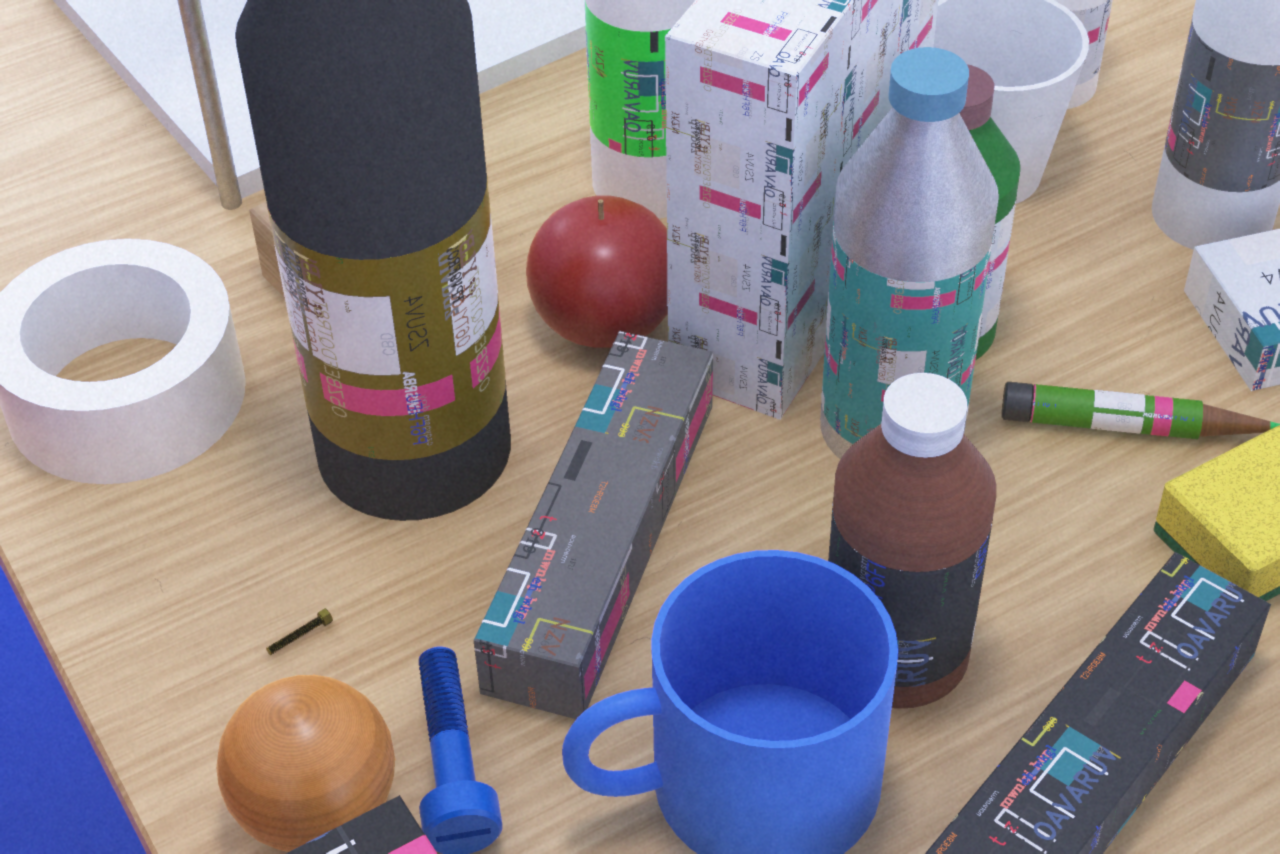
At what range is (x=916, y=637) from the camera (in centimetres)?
80.4

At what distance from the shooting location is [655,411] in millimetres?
902

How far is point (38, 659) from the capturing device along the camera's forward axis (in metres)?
1.662

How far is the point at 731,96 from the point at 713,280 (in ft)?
0.339

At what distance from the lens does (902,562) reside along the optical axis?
0.772 metres

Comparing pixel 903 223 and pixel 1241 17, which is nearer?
pixel 903 223

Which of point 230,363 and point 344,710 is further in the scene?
point 230,363

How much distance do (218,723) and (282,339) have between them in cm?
22.1

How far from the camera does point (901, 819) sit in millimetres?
804

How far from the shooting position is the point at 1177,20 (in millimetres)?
1149

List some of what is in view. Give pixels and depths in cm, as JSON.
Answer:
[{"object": "mug", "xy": [761, 681], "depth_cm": 84.2}, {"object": "bolt", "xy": [457, 791], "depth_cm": 78.0}]

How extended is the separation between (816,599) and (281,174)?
25.9 cm

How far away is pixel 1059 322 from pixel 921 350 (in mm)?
150

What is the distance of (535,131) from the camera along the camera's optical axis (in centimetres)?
109.3

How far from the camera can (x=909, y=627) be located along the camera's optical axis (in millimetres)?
799

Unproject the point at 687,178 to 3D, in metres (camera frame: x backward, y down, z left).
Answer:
(-0.871, -0.104, -0.020)

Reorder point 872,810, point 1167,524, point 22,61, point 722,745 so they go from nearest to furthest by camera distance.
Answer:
point 722,745, point 872,810, point 1167,524, point 22,61

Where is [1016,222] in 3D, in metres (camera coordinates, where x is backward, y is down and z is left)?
(-1.038, -0.102, -0.188)
